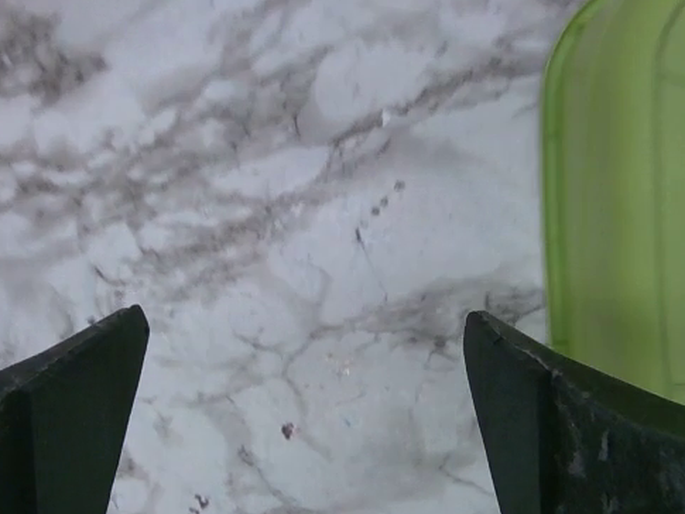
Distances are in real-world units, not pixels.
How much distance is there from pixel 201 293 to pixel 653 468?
0.973ft

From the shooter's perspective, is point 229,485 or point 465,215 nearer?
point 465,215

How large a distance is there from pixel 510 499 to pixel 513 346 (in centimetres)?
3.1

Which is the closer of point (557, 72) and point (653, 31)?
point (653, 31)

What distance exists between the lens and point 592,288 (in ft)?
0.75

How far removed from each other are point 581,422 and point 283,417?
0.26 m

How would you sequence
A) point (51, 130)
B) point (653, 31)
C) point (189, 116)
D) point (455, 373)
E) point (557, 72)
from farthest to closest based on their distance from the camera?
1. point (51, 130)
2. point (189, 116)
3. point (455, 373)
4. point (557, 72)
5. point (653, 31)

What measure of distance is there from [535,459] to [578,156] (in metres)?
0.17

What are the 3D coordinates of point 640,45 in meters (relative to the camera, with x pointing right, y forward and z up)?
(0.102, 0.190, 0.072)

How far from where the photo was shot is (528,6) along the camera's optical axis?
0.884ft

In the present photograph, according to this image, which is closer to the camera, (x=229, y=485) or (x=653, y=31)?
(x=653, y=31)

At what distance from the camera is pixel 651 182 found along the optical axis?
0.630 feet

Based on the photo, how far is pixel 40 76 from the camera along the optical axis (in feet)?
1.19

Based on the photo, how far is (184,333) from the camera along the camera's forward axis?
0.34 m

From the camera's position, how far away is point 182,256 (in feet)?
1.10

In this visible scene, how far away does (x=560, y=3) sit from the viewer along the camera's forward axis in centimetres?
26.5

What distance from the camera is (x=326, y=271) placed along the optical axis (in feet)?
1.01

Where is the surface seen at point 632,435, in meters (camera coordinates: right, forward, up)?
(0.036, 0.069, -0.022)

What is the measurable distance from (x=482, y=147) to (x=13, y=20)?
0.33 metres

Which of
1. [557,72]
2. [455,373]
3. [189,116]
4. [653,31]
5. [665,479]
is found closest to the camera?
[665,479]

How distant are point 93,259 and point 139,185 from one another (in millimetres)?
60

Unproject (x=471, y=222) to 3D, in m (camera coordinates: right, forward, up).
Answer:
(0.065, 0.284, 0.018)

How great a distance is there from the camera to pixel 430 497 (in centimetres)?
29.9
